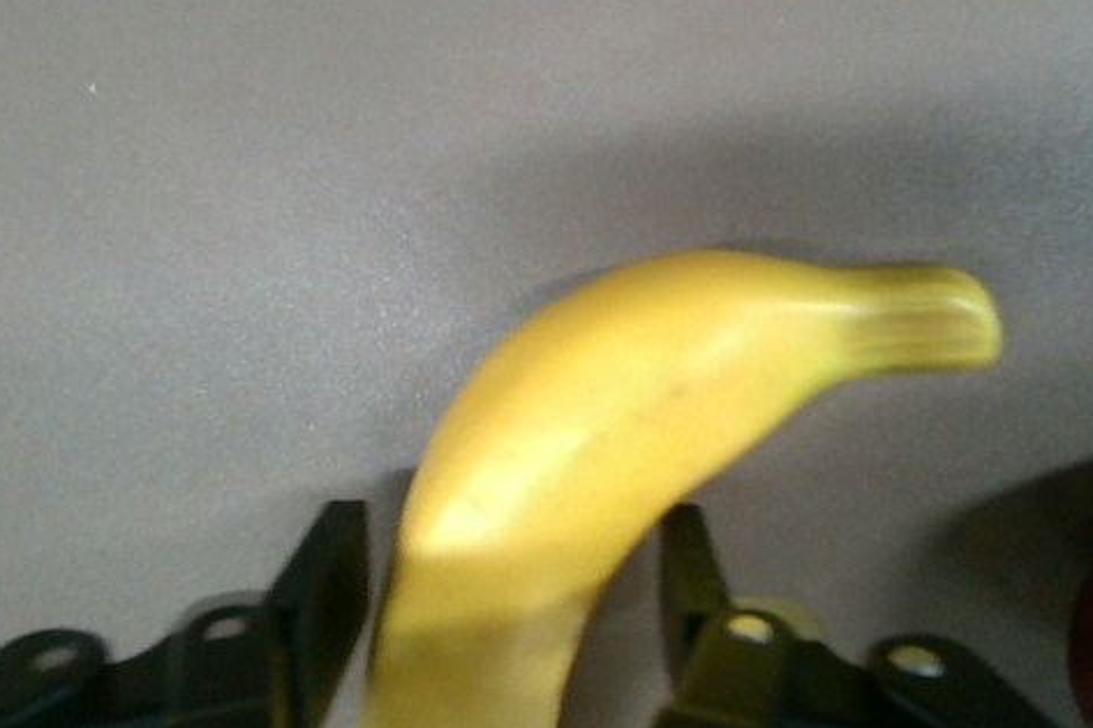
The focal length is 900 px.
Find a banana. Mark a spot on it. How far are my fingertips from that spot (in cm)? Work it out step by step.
Where the fingertips would meet: at (510, 579), depth ≈ 16.4 cm
Banana: at (664, 368), depth ≈ 14.1 cm
Forward = object depth - fingertip depth = 14.1 - 16.4 = -2.3 cm
Right of the fingertips ≈ 2.6 cm
Down from the fingertips ≈ -4.2 cm
Straight-line distance = sqrt(forward^2 + right^2 + down^2) = sqrt((-2.3)^2 + 2.6^2 + (-4.2)^2) = 5.4 cm
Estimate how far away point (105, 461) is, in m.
0.180
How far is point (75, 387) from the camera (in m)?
0.181
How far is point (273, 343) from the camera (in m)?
0.176
